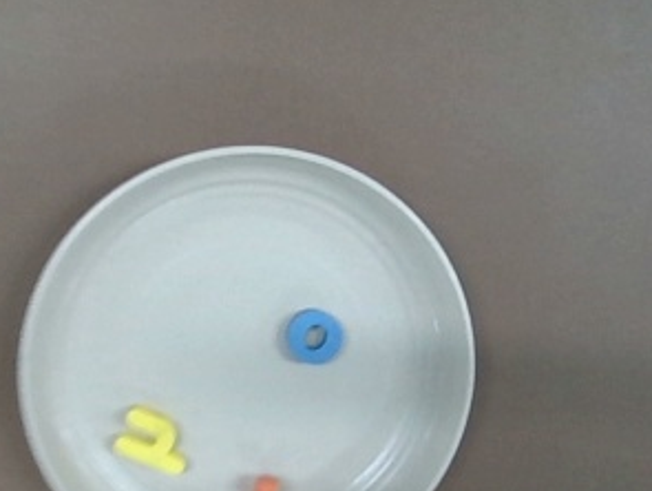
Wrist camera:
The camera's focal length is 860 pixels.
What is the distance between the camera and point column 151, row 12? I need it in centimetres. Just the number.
37.2

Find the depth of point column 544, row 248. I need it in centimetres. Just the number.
41.2

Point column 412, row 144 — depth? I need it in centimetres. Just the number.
39.7

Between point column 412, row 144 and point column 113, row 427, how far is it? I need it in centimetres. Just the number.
18.6

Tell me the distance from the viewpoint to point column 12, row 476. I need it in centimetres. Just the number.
37.9

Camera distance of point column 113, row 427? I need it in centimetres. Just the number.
37.8

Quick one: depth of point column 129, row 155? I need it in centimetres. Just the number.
37.5

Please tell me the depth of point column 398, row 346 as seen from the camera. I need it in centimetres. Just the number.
39.6

